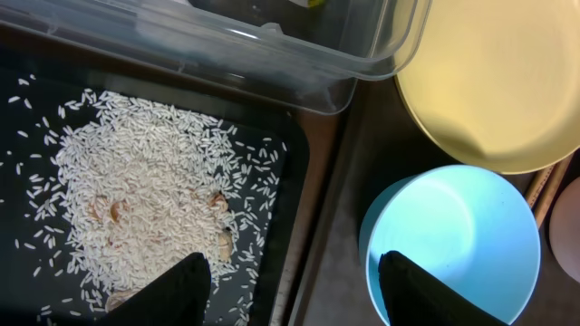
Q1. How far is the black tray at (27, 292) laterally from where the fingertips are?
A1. Left: 176 millimetres

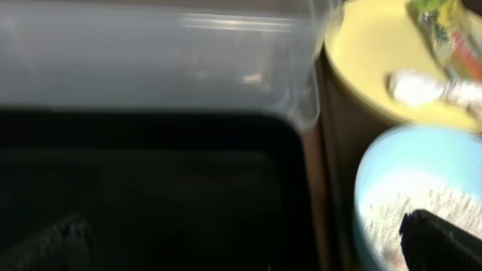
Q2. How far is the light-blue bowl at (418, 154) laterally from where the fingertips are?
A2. Right: 123 millimetres

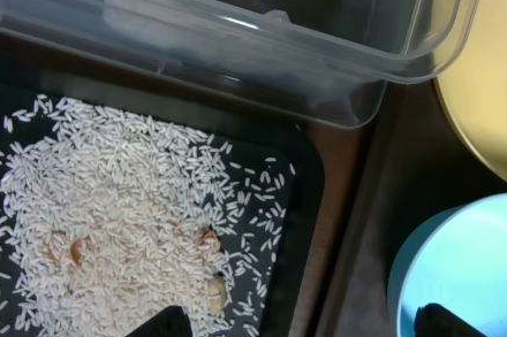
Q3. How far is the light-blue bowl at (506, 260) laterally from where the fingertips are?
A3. Right: 126 millimetres

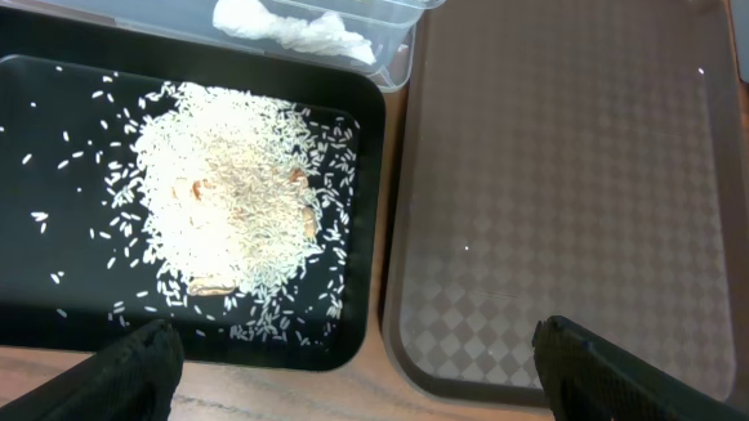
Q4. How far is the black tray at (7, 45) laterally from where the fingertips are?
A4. Left: 228 millimetres

